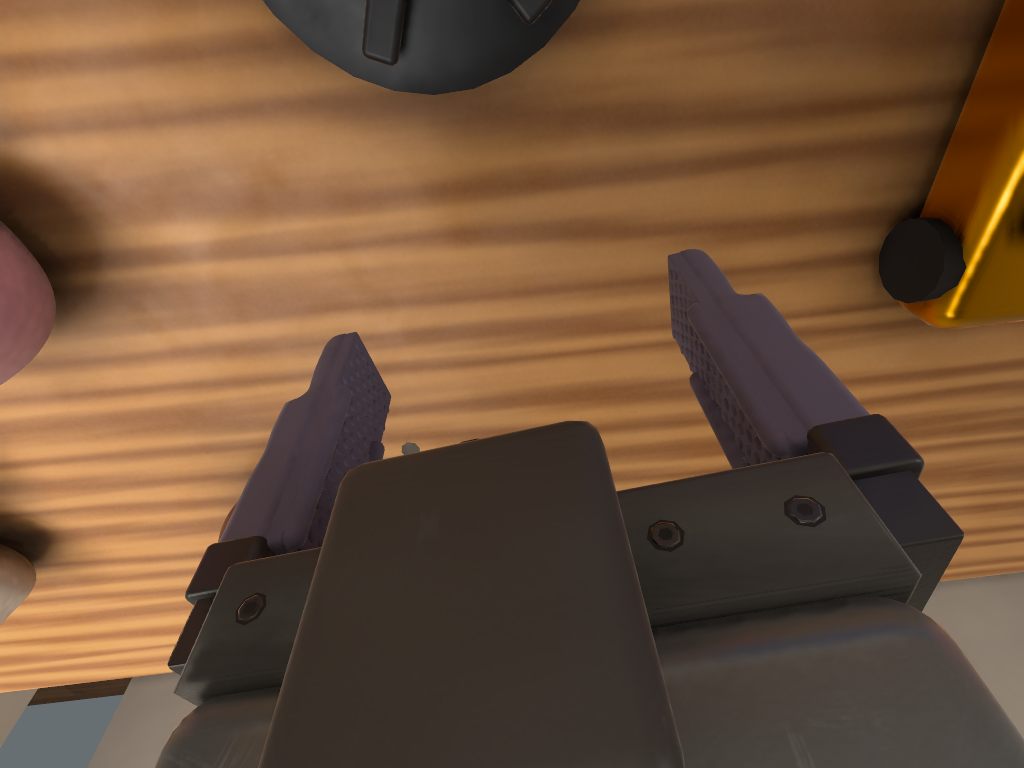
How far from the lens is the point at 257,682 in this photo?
0.065m

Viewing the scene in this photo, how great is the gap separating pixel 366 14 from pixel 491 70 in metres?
0.038

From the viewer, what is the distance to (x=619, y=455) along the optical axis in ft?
0.989

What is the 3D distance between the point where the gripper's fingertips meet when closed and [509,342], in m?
0.091

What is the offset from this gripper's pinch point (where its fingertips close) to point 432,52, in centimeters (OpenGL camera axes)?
(-2.5, 8.0, 1.1)

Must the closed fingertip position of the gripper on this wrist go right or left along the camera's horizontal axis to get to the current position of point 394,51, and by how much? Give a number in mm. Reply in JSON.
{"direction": "left", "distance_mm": 34}

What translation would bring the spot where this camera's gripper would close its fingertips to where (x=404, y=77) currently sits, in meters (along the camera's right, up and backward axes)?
(-0.034, 0.076, 0.006)

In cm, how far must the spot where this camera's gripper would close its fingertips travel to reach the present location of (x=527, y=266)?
7.6

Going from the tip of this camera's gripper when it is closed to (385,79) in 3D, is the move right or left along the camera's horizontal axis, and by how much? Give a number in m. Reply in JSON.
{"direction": "left", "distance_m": 0.040}

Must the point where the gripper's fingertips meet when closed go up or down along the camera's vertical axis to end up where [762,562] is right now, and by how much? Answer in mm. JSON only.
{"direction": "down", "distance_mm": 38}

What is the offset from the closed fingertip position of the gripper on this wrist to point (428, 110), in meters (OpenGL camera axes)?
(-0.032, 0.085, -0.027)

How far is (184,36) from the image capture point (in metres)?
0.167

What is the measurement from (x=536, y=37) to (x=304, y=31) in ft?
0.220

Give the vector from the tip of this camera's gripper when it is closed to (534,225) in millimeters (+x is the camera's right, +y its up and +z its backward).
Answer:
(8, 51, -56)

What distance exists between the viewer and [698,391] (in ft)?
0.431

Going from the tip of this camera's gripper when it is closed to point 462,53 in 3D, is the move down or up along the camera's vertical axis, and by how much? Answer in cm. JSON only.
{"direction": "up", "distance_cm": 8.1}

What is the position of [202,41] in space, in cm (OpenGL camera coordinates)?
(-10.4, 11.5, -16.8)

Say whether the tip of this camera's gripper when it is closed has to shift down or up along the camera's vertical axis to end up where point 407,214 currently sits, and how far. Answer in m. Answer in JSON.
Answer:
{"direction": "up", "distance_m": 0.054}

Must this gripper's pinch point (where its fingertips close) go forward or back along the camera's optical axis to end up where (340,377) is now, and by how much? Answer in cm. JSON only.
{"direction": "back", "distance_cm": 2.1}

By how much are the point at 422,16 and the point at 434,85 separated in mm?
17
